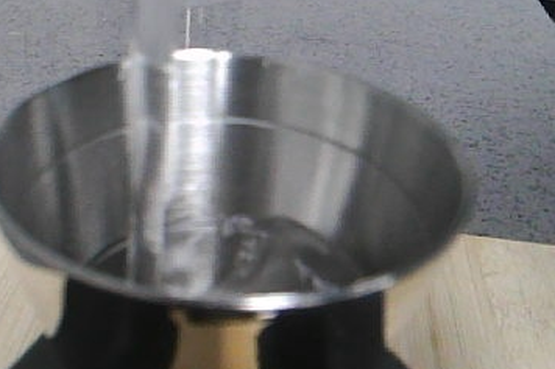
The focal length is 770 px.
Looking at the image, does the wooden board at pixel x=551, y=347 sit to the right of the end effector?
yes
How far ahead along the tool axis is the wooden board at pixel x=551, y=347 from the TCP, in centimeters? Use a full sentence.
The approach-axis offset between the TCP and the wooden board at pixel x=551, y=347 is 10.7cm.
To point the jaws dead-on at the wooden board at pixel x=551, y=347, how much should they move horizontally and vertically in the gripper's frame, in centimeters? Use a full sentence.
In the end effector's frame, pointing the fingers straight at the wooden board at pixel x=551, y=347 calls for a shift of 11.1cm right and 8.6cm down.
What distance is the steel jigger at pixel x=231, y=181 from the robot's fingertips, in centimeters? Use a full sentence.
The Euclidean distance from the gripper fingertips to the steel jigger at pixel x=231, y=181 is 3.2cm.
